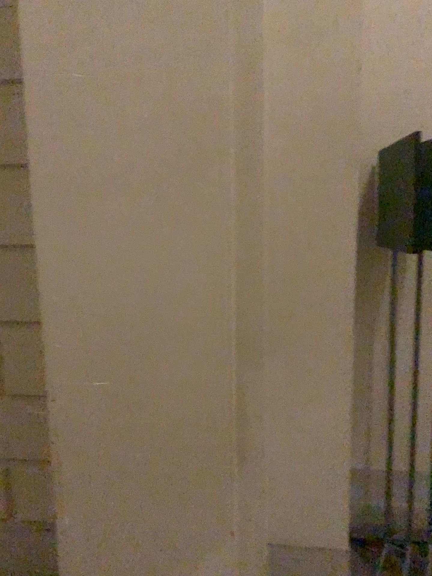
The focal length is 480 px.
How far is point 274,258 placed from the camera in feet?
4.77

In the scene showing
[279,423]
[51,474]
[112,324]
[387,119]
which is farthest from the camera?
[387,119]

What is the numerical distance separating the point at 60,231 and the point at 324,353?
3.14ft

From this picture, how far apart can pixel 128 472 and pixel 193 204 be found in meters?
0.83

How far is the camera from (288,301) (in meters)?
1.64

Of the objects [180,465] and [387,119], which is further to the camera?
[387,119]

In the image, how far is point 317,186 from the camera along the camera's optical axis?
1590mm

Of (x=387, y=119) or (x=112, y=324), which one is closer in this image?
(x=112, y=324)

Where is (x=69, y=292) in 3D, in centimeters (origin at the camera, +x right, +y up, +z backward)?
(-42, -3, -139)

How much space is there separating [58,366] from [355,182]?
3.72 ft

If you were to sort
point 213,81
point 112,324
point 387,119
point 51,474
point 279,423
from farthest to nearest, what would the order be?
point 387,119
point 51,474
point 279,423
point 112,324
point 213,81

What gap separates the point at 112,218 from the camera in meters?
1.34

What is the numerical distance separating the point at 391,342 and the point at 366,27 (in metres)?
1.35

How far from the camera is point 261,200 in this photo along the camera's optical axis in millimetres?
1341

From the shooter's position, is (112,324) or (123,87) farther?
(112,324)

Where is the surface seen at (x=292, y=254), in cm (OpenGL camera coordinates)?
(26, 9, -163)

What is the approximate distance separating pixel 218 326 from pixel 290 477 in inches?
30.0

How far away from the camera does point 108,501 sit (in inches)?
57.9

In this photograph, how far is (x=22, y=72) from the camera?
4.52 feet

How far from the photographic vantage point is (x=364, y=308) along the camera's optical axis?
220 cm

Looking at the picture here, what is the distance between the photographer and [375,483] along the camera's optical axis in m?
2.30

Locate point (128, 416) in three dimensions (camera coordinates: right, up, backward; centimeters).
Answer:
(-26, -40, -142)

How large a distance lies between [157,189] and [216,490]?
35.3 inches
